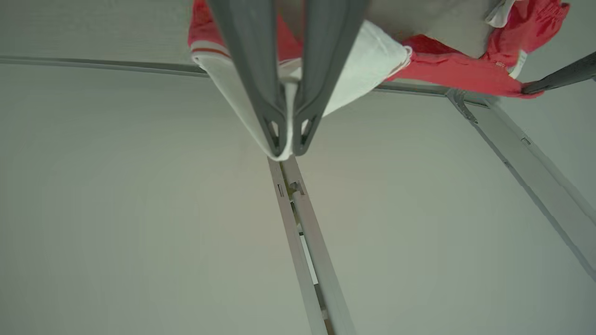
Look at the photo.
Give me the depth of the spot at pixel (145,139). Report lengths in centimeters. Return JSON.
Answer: {"estimate_cm": 51.2}
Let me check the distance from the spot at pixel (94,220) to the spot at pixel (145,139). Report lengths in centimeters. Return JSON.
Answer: {"estimate_cm": 19.5}
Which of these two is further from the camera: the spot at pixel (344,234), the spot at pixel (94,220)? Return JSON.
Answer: {"estimate": "spot at pixel (344,234)"}
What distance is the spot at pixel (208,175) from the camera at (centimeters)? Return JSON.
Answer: {"estimate_cm": 51.6}
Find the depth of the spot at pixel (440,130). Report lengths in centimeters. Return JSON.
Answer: {"estimate_cm": 96.0}
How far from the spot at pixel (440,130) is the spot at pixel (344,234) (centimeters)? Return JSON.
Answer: {"estimate_cm": 71.7}
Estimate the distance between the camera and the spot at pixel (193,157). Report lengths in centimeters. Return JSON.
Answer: {"estimate_cm": 52.7}
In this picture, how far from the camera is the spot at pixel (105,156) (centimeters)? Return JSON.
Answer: {"estimate_cm": 46.3}
